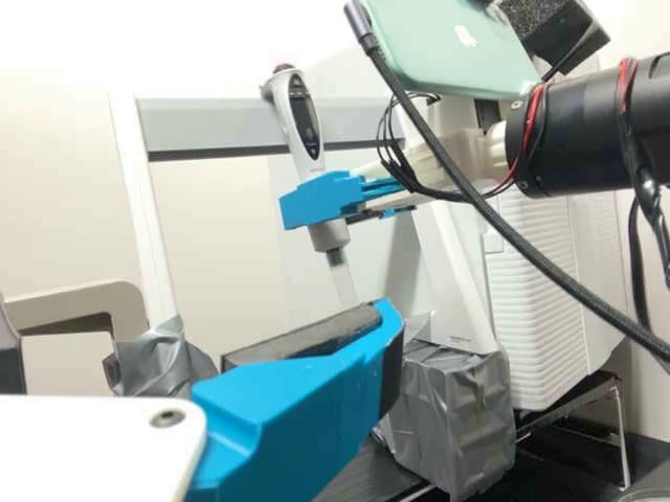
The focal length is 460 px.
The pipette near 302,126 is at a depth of 40.6 centimetres.
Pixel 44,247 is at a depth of 58.1 centimetres.
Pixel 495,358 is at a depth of 44.3 centimetres.
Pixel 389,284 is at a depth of 56.9 centimetres.
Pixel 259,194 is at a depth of 72.8 centimetres.
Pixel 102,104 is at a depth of 61.9 centimetres.
